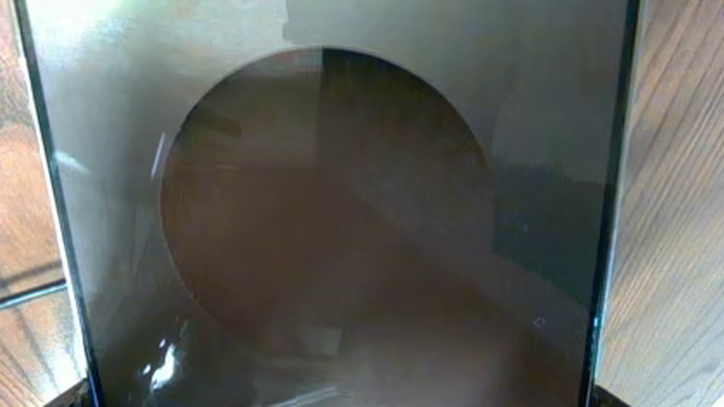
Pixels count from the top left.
Depth comparison of point (717, 244) and point (14, 373): the farther is point (717, 244).
The distance from the camera to point (705, 304) exceeds that to point (719, 145) by 6 in.
The direct distance between point (705, 304) and point (14, 373) works out to 20 in.
Checking point (630, 354) against point (569, 316), the one with less depth is point (569, 316).
In this image, the depth of point (273, 307) is roughly 3 in.
Between point (717, 244) and point (273, 307), the distance is 16 in.
